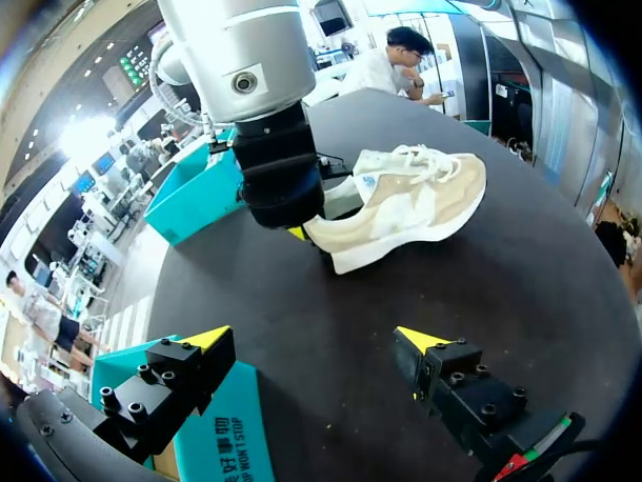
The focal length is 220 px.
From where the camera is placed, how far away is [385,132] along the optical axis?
55.5 centimetres

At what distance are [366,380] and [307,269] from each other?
0.19 metres

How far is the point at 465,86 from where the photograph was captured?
1.27m

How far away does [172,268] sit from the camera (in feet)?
1.66

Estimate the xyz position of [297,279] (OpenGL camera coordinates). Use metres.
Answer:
(-0.037, -0.061, -0.347)

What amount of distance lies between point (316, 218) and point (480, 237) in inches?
9.72

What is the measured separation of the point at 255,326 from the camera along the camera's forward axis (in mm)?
316

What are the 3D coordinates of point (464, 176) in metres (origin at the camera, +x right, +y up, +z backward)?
(0.182, 0.082, -0.231)

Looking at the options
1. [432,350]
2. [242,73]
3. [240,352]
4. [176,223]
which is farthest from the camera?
[176,223]

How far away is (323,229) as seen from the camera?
27.8cm

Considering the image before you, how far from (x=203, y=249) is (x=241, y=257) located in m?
0.15

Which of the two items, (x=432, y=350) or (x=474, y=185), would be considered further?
(x=474, y=185)

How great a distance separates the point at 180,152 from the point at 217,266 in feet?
7.99

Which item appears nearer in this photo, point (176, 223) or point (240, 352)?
point (240, 352)

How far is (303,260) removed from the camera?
36.7 cm

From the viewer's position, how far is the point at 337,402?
0.689 ft

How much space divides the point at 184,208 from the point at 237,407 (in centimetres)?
49.9

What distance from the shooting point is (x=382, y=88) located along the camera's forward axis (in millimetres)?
998

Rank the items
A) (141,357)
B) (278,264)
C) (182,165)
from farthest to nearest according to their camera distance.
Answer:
(182,165) → (278,264) → (141,357)

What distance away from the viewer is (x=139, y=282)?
2123 millimetres

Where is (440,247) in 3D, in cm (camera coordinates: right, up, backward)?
(17.4, -0.9, -29.1)

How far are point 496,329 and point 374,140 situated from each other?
1.699 feet

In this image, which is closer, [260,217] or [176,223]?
[260,217]
